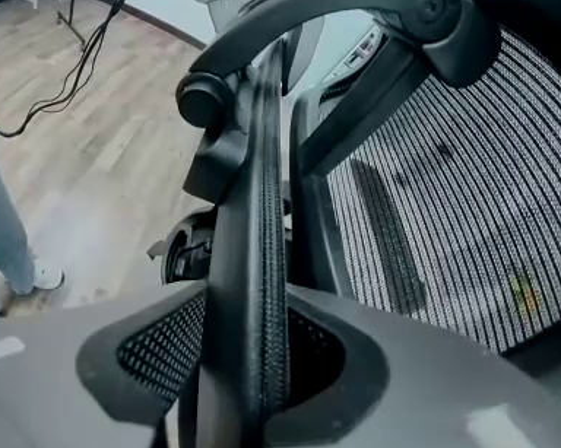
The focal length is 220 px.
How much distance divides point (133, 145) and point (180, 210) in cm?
47.8

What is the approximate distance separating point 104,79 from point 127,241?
114.4cm

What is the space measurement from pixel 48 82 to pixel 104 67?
0.43 m

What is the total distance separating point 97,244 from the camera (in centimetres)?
76.8

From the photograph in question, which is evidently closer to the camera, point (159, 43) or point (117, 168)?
point (117, 168)

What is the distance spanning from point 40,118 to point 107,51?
874 mm

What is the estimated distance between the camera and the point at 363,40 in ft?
5.41

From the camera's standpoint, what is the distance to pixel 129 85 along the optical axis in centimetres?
109.1

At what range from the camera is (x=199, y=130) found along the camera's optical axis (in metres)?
1.38

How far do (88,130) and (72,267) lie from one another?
0.74 metres

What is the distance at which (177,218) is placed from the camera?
107.2cm

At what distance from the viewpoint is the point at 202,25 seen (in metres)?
1.56

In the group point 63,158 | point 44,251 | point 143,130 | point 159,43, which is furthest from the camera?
point 159,43

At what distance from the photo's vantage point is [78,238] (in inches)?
28.13

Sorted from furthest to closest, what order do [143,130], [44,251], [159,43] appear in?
[159,43] → [143,130] → [44,251]

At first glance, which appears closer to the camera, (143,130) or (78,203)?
(78,203)

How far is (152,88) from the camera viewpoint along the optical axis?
1215 mm

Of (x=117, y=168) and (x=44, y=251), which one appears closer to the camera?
(x=44, y=251)

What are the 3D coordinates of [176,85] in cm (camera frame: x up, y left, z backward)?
(108.2, 80.4, -137.7)

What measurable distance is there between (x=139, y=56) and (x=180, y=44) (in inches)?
24.38

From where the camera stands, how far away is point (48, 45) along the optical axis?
68.3 cm

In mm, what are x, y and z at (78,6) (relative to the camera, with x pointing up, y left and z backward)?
(2007, 1868, -878)

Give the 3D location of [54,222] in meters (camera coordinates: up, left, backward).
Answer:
(-0.045, 0.944, -0.654)
